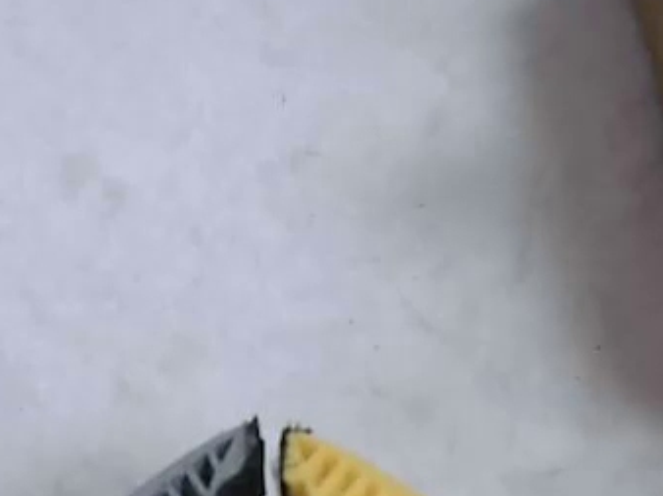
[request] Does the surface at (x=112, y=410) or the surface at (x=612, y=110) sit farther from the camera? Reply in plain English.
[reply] For the surface at (x=112, y=410) versus the surface at (x=612, y=110), the deeper object is the surface at (x=612, y=110).
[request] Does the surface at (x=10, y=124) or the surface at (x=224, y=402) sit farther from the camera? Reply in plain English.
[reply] For the surface at (x=10, y=124) versus the surface at (x=224, y=402), the deeper object is the surface at (x=10, y=124).
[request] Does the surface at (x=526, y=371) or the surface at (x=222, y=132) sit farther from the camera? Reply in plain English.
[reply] For the surface at (x=526, y=371) versus the surface at (x=222, y=132), the deeper object is the surface at (x=222, y=132).
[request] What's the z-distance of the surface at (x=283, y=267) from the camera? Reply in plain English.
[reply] The surface at (x=283, y=267) sits 20.0 centimetres from the camera.
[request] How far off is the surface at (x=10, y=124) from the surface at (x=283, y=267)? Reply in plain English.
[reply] The vector from the surface at (x=283, y=267) to the surface at (x=10, y=124) has a length of 8.4 centimetres.
